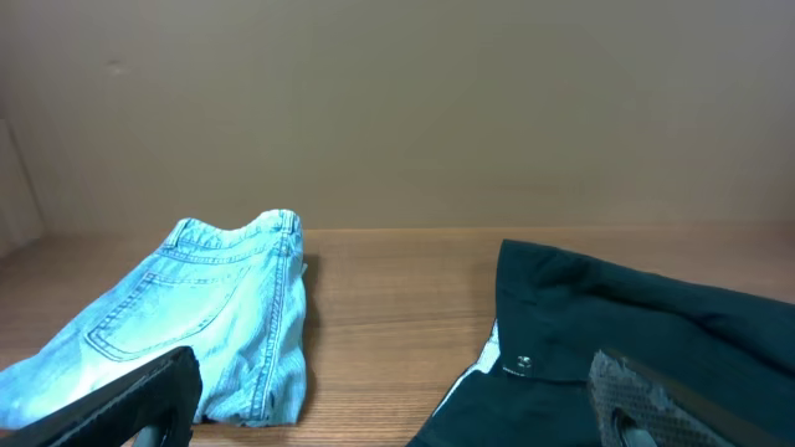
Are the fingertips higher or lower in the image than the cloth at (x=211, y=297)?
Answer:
lower
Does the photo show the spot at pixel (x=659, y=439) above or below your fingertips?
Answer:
below
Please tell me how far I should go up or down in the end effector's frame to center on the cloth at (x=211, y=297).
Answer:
0.180 m down
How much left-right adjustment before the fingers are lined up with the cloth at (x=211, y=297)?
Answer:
0.194 m left
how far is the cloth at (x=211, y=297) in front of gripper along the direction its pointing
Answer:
0.271 m
